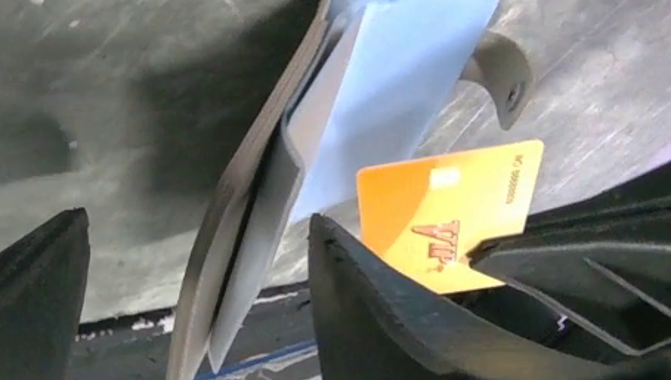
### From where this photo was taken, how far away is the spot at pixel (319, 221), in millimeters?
140 millimeters

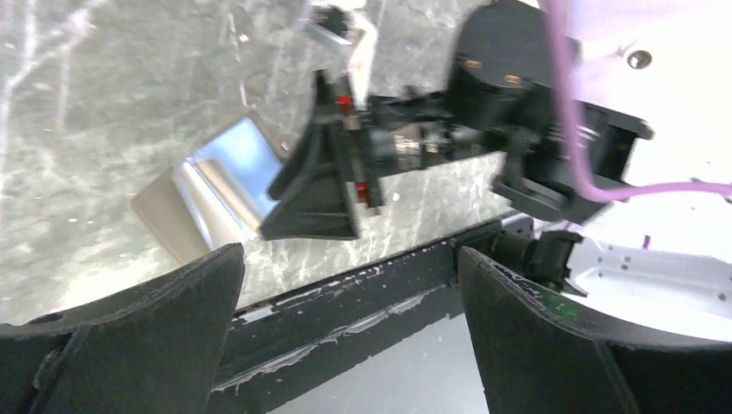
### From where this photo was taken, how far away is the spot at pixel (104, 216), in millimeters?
296 millimeters

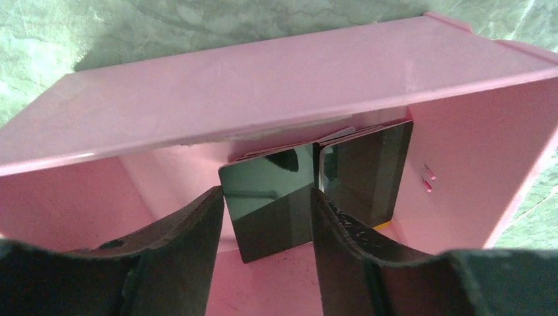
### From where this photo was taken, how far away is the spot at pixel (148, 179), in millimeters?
165 millimeters

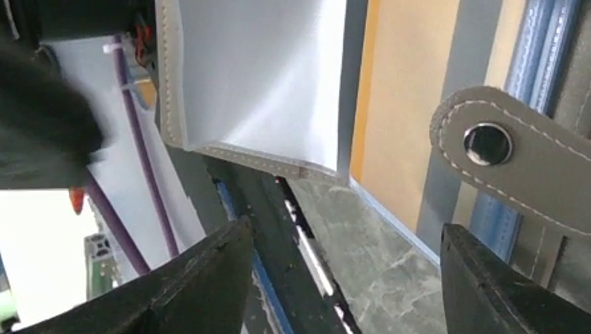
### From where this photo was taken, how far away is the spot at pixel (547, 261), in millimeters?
140 millimeters

